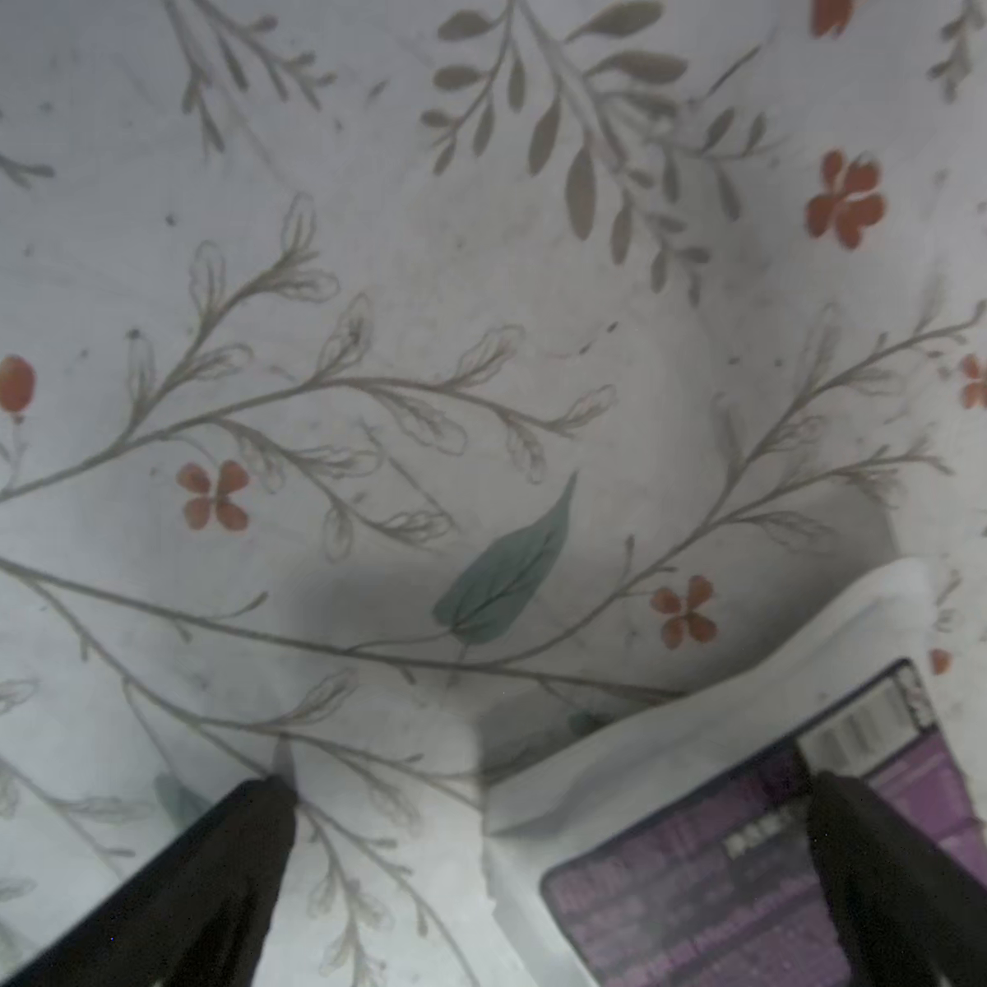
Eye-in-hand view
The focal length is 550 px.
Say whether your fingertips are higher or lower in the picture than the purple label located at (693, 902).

higher

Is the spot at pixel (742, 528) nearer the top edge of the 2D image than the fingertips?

yes

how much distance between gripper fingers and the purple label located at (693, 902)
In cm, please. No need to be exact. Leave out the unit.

3

